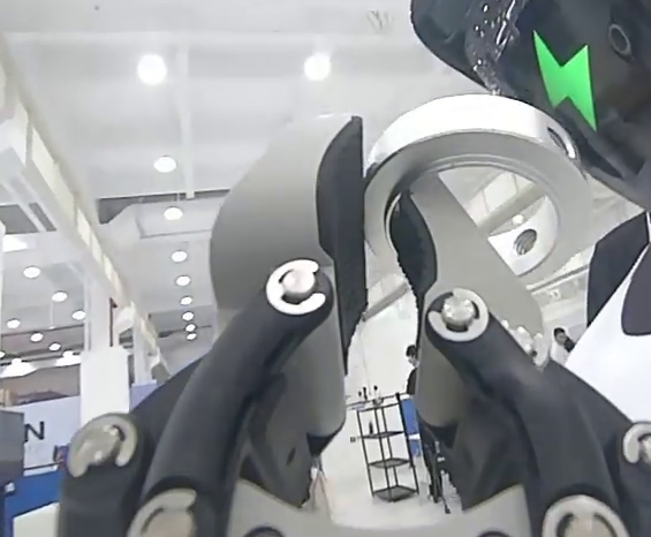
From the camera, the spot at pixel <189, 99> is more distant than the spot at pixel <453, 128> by 6.41 metres.
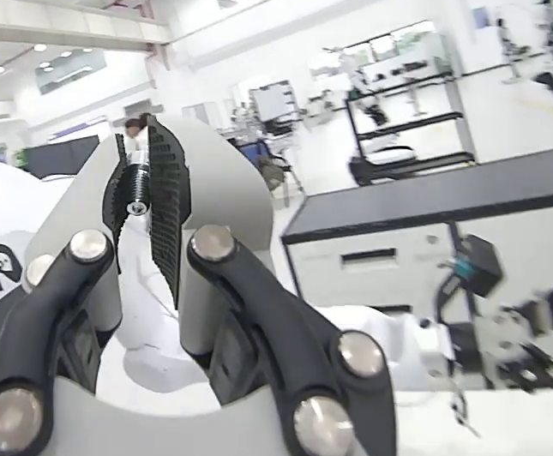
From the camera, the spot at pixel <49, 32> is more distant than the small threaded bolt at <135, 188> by 5.19 metres.
